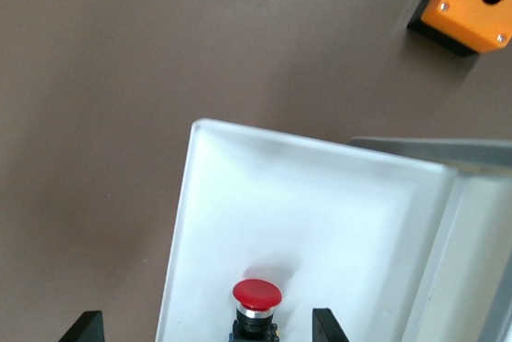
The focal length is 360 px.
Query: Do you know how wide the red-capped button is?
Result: Looks like 4cm.
